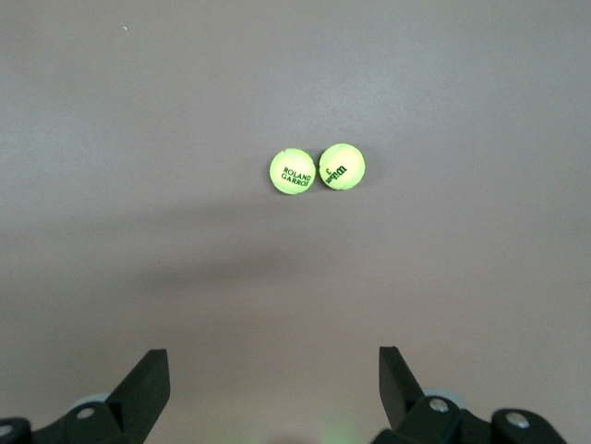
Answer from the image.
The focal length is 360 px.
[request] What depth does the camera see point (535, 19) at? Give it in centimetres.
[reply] The camera is 52.2 centimetres from point (535, 19).
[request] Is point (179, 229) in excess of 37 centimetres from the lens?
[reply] Yes
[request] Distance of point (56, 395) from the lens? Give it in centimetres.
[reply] The camera is 64.8 centimetres from point (56, 395).
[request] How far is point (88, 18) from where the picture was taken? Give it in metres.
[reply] I'd say 0.523 metres.
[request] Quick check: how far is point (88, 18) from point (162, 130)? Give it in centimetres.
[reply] Straight line: 18.9 centimetres.
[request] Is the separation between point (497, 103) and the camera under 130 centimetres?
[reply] Yes
